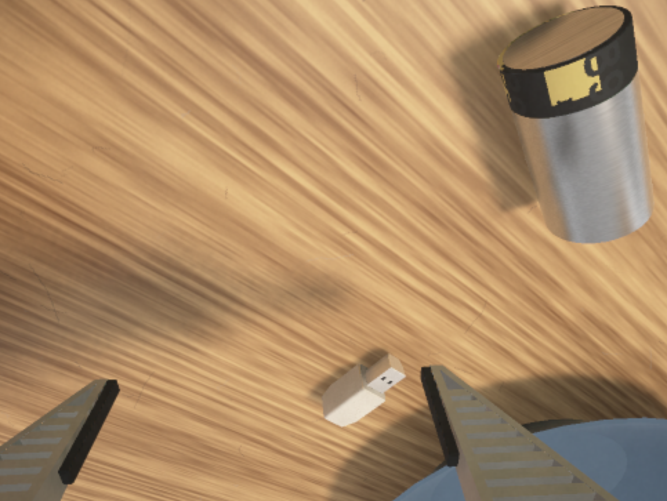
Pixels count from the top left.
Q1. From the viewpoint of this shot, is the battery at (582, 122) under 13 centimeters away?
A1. yes

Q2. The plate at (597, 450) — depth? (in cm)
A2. 21.9 centimeters

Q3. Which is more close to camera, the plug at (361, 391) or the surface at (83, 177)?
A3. the surface at (83, 177)

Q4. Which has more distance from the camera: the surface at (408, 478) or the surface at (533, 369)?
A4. the surface at (408, 478)

